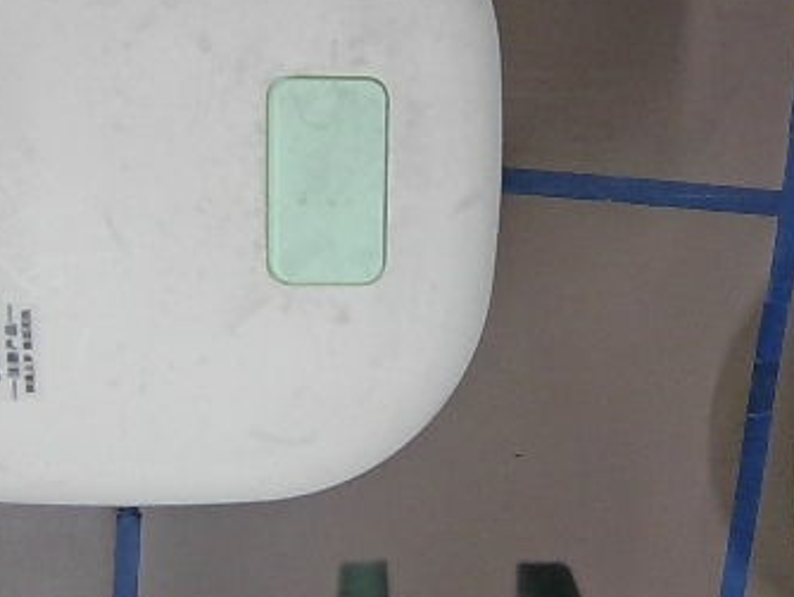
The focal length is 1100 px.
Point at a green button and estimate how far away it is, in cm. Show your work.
Position in the image: (329, 124)
Edges: (328, 77), (328, 284)
Span in pixels = 284 - 77 = 207 px
True span ≈ 4.5 cm
Distance = focal length * true span / span in pixels = 1100 * 4.5 / 207 = 23.9 cm
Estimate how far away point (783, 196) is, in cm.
42.1
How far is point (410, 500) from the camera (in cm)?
44.2
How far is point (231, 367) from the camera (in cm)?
24.2
